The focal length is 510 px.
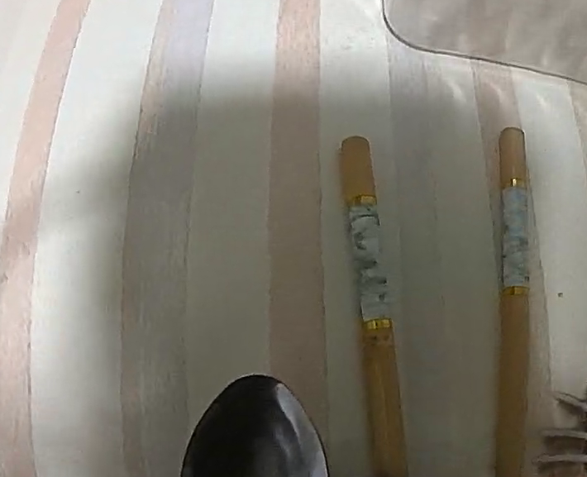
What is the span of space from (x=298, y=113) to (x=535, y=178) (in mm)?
82

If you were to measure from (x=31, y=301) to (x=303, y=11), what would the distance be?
13.2cm

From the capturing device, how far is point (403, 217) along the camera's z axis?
0.153 m

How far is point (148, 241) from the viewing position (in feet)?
0.482

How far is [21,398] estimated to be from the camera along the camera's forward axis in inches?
5.19

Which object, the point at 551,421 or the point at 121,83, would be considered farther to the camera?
the point at 121,83

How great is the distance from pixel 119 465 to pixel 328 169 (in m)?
0.105

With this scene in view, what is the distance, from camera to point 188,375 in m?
0.136

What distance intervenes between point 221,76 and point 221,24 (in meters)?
0.023

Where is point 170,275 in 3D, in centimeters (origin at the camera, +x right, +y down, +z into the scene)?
(-3.5, 1.0, 14.4)

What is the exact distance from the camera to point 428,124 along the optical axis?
0.166 m

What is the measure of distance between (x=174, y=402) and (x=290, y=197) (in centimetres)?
6.8

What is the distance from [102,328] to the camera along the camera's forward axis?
13.9 centimetres

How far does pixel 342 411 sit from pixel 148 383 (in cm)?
5.5

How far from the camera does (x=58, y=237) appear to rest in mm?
146

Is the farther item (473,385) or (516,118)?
(516,118)

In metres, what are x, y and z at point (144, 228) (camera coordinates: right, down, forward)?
(-0.044, -0.004, 0.148)

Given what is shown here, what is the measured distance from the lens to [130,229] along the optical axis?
14.8 cm

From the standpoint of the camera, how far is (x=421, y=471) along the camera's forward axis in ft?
0.426

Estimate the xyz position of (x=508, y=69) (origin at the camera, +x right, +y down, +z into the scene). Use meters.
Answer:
(0.075, -0.067, 0.172)

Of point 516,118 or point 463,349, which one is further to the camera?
point 516,118
